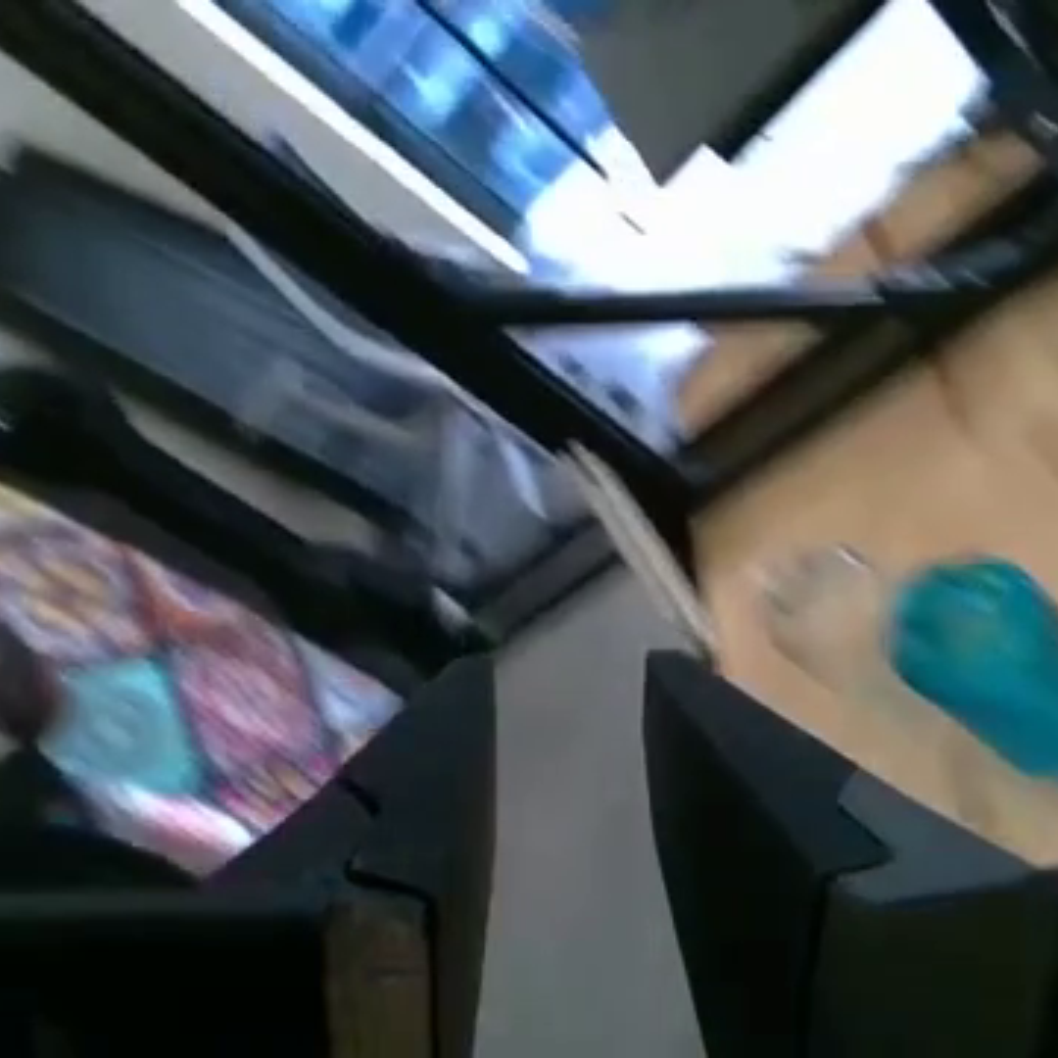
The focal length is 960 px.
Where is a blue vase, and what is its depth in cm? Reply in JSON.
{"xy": [985, 648], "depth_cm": 35.5}
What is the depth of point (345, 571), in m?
0.767
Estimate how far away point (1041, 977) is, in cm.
4.1
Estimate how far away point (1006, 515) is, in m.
0.481
